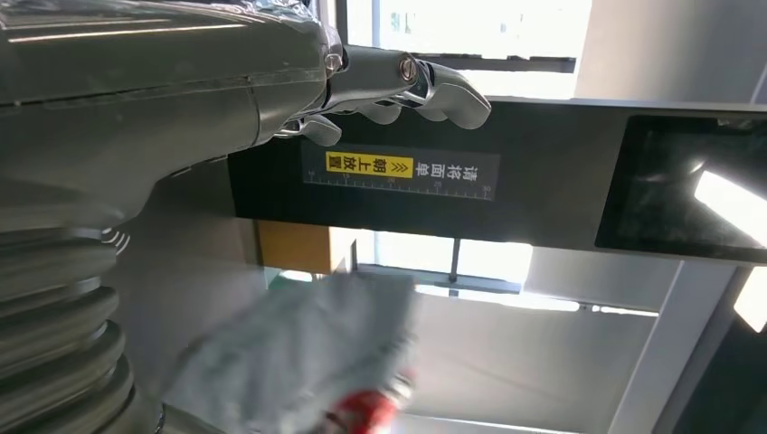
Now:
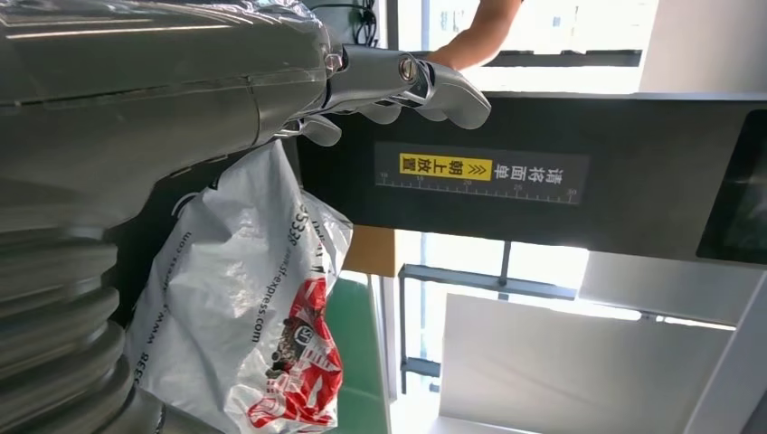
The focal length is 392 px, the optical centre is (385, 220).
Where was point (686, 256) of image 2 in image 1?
[588, 246]
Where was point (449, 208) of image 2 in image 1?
[374, 205]
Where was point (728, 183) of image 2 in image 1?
[617, 180]
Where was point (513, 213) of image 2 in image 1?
[434, 209]
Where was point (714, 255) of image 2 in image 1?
[610, 245]
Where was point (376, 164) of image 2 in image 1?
[303, 161]
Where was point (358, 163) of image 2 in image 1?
[286, 160]
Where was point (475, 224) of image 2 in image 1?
[400, 220]
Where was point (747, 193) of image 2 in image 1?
[632, 190]
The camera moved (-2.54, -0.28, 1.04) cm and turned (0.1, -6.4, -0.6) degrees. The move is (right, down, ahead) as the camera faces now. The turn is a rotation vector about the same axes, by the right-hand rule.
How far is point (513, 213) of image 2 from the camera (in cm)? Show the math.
Same point in image 1: (434, 209)
Lens distortion: small
With the camera's turn undone = (434, 209) rotated by (-0.1, 6.4, 0.6) degrees = (479, 210)
Disparity in x = 479 - 513 = -34 px
Pixels from centre = 479 - 385 = 94 px
Depth = (focal length * move right - pixels from centre * move ahead) / disparity = (392 * (-2.54) - 94 * 1.04) / (-34) = (-995.68 - 97.76) / (-34) = -1093.44 / (-34) = 32.2 cm
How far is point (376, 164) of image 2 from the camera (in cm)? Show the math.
Same point in image 1: (303, 161)
Lens distortion: small
With the camera's turn undone = (303, 161) rotated by (-0.1, 6.4, 0.6) degrees = (348, 162)
Disparity in x = 348 - 376 = -28 px
Pixels from centre = 348 - 385 = -37 px
Depth = (focal length * move right - pixels from centre * move ahead) / disparity = (392 * (-2.54) - (-37) * 1.04) / (-28) = (-995.68 - (-38.48)) / (-28) = -957.2 / (-28) = 34.2 cm
